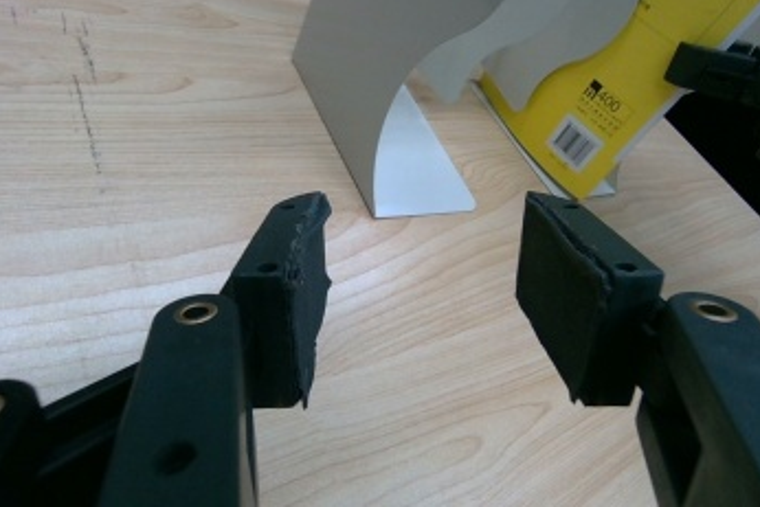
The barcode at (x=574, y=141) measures 3 cm across.
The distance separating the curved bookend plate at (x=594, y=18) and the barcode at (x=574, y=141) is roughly 8 cm.
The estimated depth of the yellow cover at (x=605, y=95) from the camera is 33 cm.
